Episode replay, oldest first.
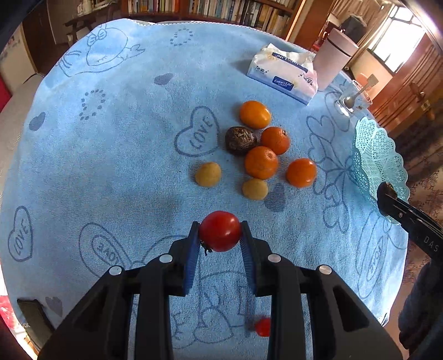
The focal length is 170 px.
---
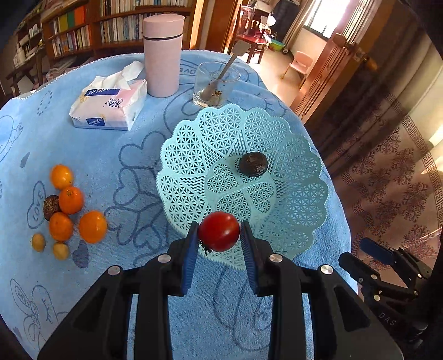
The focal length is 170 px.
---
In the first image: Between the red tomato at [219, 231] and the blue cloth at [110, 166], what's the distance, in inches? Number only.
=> 6.3
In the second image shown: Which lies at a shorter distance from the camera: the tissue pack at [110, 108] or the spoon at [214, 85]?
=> tissue pack
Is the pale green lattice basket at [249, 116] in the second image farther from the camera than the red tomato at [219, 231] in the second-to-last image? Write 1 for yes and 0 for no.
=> 1
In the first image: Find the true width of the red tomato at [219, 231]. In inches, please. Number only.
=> 1.1
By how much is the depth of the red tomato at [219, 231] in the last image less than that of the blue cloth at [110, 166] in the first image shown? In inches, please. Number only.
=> 2.8
